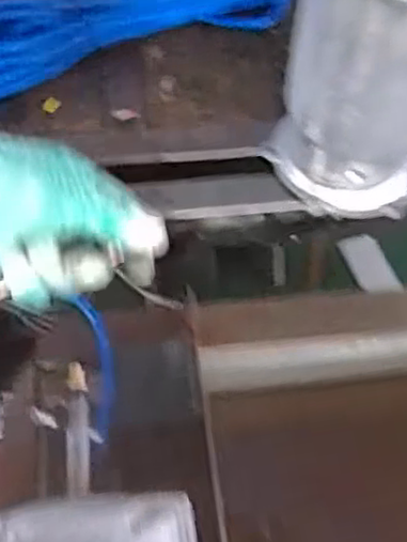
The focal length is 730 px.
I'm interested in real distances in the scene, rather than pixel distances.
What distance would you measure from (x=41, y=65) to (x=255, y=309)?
1.025 ft

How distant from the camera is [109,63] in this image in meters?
0.710

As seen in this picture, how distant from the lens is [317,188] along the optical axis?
63.0cm

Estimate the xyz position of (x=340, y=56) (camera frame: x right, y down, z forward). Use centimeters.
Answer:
(9.5, -14.9, 50.1)

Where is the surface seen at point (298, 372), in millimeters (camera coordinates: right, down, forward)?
(79, 83, 614)

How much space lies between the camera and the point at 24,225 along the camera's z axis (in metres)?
0.420

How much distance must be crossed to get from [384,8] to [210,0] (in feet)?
0.997

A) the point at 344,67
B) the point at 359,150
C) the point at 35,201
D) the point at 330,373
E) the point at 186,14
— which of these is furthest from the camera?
the point at 186,14

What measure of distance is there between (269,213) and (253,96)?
133mm

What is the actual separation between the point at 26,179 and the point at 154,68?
336 millimetres

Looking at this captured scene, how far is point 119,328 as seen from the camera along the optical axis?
56.1 centimetres

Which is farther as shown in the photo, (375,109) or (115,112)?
(115,112)

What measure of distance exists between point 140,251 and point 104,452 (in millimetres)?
161

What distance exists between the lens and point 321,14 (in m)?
0.488

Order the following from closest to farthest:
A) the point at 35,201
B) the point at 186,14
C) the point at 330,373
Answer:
the point at 35,201 → the point at 330,373 → the point at 186,14

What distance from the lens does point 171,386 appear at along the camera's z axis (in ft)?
1.741

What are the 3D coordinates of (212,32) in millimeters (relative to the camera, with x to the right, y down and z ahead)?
(9, -241, 728)

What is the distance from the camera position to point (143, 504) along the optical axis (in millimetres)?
392

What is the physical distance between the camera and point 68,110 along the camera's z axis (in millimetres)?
676

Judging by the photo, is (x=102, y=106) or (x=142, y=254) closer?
(x=142, y=254)

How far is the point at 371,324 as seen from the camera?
1.934 feet

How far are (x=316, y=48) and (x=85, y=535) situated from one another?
1.143ft

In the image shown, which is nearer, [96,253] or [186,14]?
[96,253]
